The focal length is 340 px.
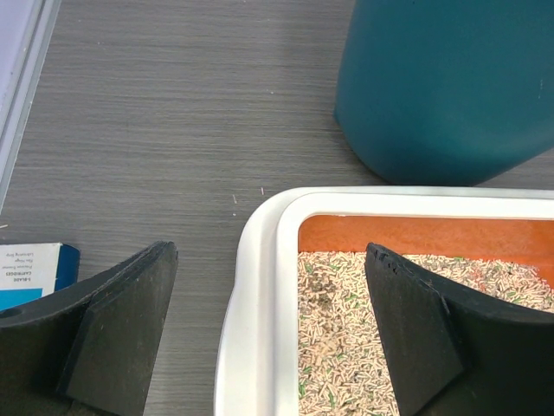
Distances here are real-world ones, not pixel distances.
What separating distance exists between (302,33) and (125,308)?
44.0 cm

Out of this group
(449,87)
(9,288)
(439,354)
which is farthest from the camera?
(9,288)

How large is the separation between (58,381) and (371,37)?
0.260 metres

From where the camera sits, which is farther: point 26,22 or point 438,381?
point 26,22

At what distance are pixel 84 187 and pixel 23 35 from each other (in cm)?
23.4

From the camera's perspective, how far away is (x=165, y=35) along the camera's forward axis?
17.01 inches

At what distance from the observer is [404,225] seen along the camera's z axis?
0.250 metres

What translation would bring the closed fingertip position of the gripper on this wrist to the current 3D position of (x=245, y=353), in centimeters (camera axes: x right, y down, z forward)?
(-1.6, 6.9, 5.7)

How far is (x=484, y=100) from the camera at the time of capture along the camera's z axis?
20.7 cm

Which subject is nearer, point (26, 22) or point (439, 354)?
point (439, 354)

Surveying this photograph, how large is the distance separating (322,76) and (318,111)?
0.170 ft

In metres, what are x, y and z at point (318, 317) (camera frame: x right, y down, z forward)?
(0.038, 0.099, 0.311)

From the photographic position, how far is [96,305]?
0.270 feet

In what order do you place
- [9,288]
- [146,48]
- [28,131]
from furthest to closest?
[146,48]
[28,131]
[9,288]

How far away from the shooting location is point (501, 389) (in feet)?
0.211

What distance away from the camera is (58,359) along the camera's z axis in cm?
6.8

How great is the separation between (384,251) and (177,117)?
333 mm

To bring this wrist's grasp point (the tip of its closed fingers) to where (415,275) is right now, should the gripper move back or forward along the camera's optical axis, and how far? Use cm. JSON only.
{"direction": "back", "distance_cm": 4.7}

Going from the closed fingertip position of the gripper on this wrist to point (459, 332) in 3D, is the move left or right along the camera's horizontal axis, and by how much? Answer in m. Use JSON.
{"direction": "right", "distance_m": 0.044}

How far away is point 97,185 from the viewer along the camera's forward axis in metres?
0.363

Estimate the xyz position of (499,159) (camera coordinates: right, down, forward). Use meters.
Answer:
(0.171, -0.039, 0.259)

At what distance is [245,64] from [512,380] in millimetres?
429

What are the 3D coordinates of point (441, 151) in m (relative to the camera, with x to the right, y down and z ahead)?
(0.130, -0.046, 0.268)

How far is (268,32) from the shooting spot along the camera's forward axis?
1.451ft

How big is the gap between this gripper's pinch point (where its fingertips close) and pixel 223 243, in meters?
0.210

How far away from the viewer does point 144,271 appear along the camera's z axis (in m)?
0.112

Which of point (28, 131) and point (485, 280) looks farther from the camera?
point (28, 131)
